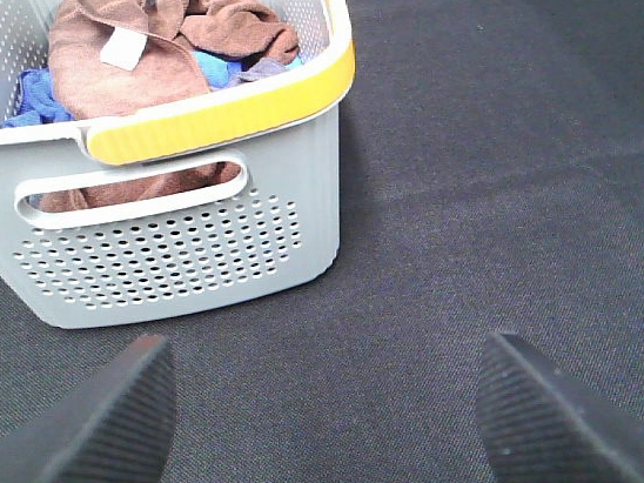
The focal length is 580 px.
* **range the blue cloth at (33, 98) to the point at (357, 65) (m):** 0.313
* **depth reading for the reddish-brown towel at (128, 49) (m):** 0.460
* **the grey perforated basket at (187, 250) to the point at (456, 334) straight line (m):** 0.192
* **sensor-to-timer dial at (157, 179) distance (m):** not found
